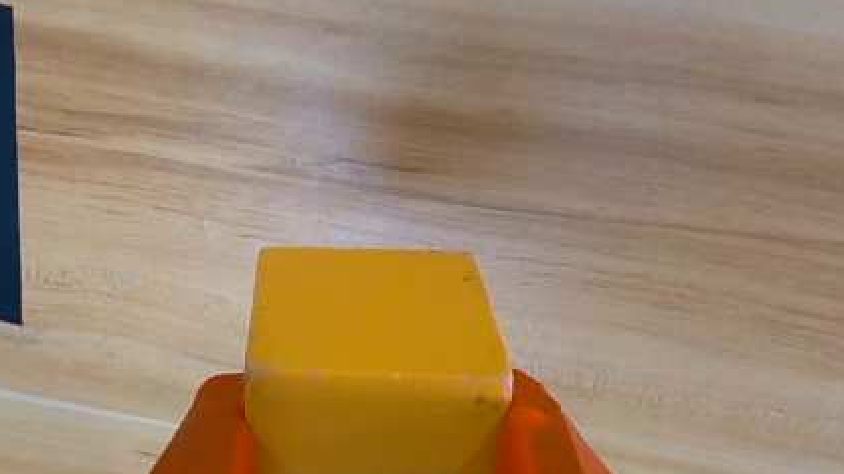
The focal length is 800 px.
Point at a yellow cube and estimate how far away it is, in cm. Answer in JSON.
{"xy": [377, 367], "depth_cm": 12.4}
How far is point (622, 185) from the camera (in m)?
0.224
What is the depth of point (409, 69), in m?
0.218
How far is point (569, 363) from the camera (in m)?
0.251
